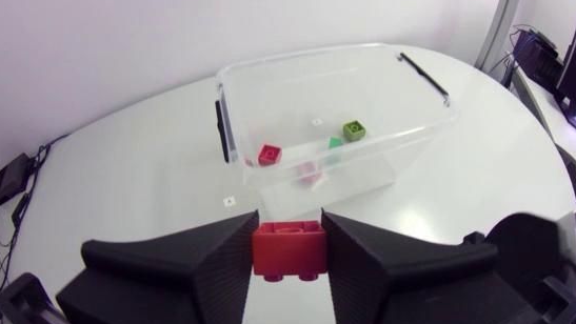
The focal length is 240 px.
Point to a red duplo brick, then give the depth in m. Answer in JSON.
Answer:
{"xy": [290, 249], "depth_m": 0.095}

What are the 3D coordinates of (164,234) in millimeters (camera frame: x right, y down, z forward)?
(-201, 119, 341)

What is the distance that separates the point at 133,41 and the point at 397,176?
0.632 m

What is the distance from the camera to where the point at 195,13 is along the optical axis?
0.442 m

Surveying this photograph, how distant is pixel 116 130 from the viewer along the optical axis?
19.17 inches

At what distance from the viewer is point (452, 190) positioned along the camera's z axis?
37.0 cm

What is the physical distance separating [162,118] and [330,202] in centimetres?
42.0

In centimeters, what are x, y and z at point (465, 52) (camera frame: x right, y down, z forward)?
(93.4, -56.8, 89.4)

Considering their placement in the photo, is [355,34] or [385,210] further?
[355,34]

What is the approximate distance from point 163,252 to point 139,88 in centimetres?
64.6

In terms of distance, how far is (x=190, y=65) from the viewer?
547mm

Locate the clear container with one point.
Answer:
(310, 60)

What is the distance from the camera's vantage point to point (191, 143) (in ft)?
1.482

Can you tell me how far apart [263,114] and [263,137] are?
48 mm

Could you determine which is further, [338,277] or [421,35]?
[421,35]

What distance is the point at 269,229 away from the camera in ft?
0.349

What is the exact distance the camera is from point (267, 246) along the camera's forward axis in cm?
9.6

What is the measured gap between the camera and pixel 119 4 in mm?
336

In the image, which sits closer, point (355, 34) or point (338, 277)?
point (338, 277)
